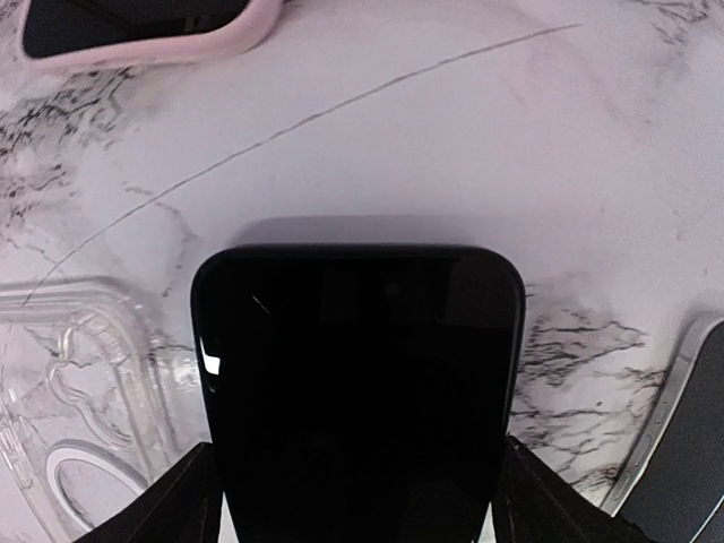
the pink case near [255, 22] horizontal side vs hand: Left
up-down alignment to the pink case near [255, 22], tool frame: Up 4.1 in
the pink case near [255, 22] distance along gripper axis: 0.8 in
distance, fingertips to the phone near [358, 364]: 1.3 in
